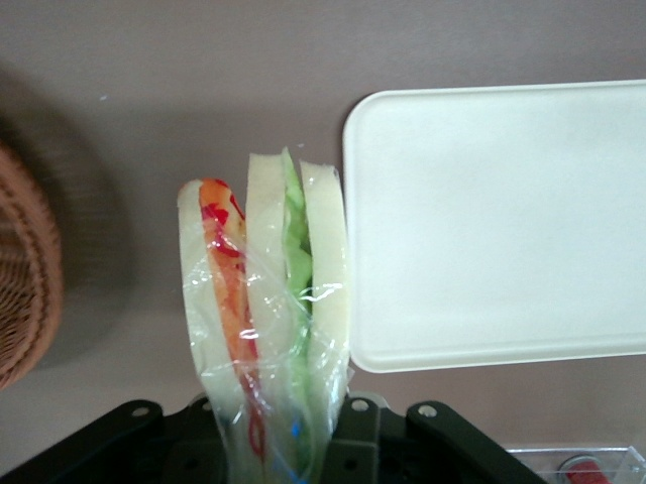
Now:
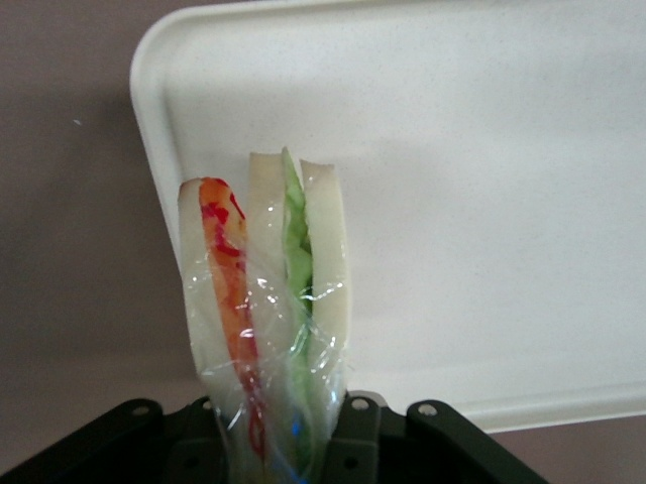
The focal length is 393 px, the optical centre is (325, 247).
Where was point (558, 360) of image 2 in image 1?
[569, 314]
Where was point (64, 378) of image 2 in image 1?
hidden
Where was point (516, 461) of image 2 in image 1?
on the gripper
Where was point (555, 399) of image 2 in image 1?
[566, 343]
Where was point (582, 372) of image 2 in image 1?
[585, 324]
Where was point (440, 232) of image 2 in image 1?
[502, 222]
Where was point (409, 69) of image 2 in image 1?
[496, 125]
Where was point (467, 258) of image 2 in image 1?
[517, 239]
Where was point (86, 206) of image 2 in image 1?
hidden
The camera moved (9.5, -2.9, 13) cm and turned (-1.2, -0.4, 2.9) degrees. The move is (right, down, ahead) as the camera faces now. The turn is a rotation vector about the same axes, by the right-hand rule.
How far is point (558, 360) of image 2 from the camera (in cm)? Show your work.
Match in image 1: (569, 314)
Lens distortion: small
Corrected for the turn = (569, 314) rotated by (1.2, 0.4, -2.9) degrees = (575, 293)
Disparity in y = 293 - 360 = -67 px
Pixels from centre = 293 - 247 = 46 px
Depth = (focal length * move down - pixels from centre * move ahead) / disparity = (393 * (-2.9) - 46 * 13) / (-67) = (-1139.7 - 598) / (-67) = -1737.7 / (-67) = 25.9 cm
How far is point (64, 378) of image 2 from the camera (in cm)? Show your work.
Match in image 1: hidden, so can't triangulate
Depth: about 24.5 cm
